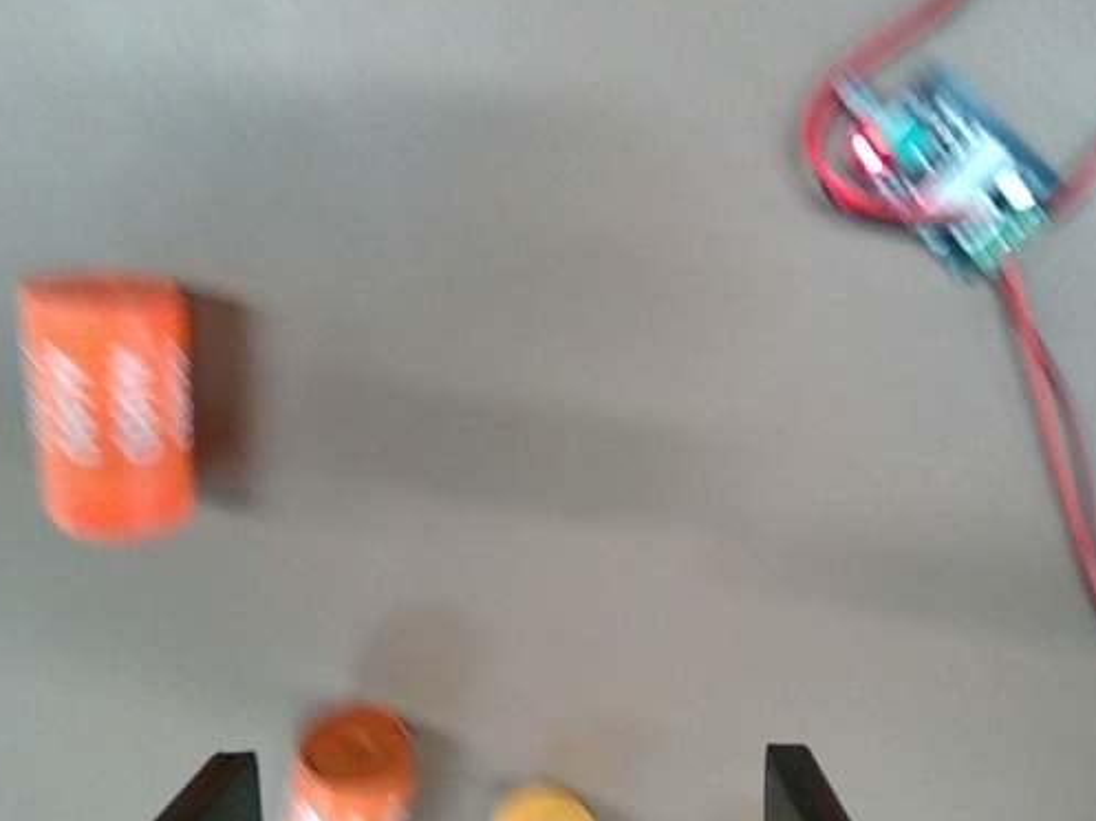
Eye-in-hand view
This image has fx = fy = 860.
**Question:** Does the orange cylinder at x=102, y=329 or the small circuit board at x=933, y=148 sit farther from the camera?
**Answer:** the orange cylinder

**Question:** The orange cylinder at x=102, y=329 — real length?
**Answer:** 0.09 m

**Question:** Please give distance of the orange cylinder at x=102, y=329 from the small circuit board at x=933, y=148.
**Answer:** 0.25 m

